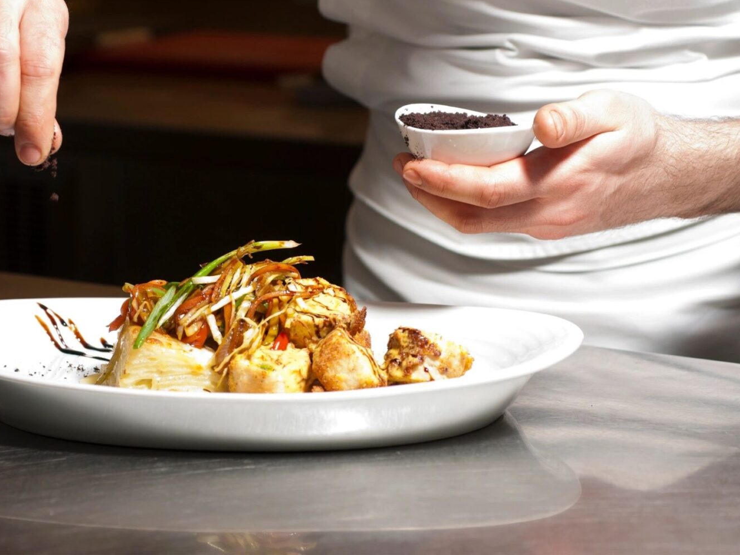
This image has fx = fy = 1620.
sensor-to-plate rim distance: 0.792 metres.
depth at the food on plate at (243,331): 0.900 metres.
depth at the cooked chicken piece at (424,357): 0.850 metres.
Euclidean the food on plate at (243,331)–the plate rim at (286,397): 0.114 metres.
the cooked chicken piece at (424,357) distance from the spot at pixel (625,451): 0.118 metres.
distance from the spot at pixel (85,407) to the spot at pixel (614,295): 0.502 metres.
